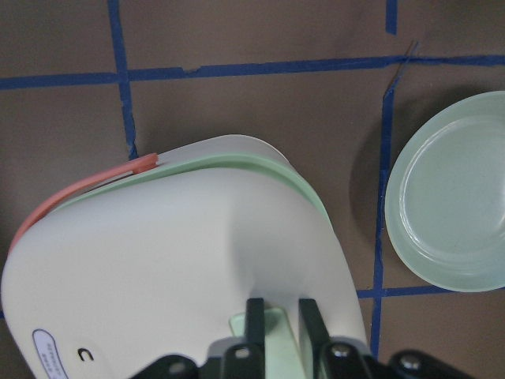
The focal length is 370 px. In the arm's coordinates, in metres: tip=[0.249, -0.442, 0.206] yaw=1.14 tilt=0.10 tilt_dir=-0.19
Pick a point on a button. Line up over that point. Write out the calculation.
Button: at (276, 339)
Going straight down, the gripper lands at: (277, 298)
Gap right in the image ≈ -0.004 m
Gap up in the image ≈ 0.014 m (measured parallel to the ground, though from here the point appears below the landing spot)
Image right, in the arm's axes = (cos(yaw), sin(yaw)) = (cos(1.14), sin(1.14)) = (0.418, 0.909)
Image up, in the arm's axes = (-sin(yaw), cos(yaw)) = (-0.909, 0.418)
Move = gap right · image right + gap up · image up = -0.004 · (0.418, 0.909) + 0.014 · (-0.909, 0.418) = (-0.014, 0.002) m
Goal = tip + move = (0.249, -0.442) + (-0.014, 0.002) = (0.235, -0.440) m
Distance to move = √((-0.014)² + 0.002²) = 0.014 m
Lined up already (within 0.02 m)? 0.014 < 0.02, so yes
